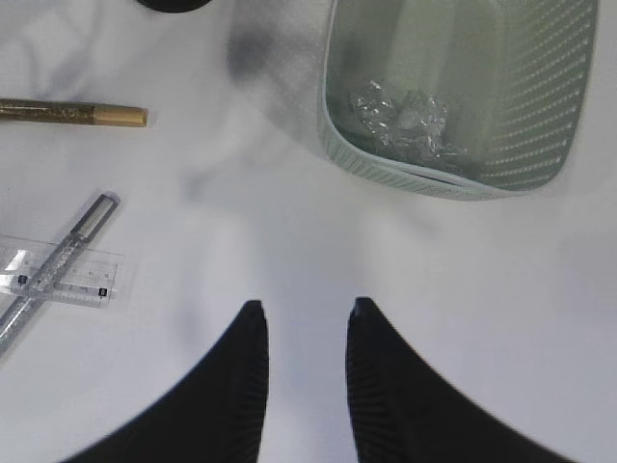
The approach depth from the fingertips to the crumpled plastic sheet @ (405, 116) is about 21.3 centimeters.
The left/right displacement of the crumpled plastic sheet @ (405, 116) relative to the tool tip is 7.0 centimeters right.
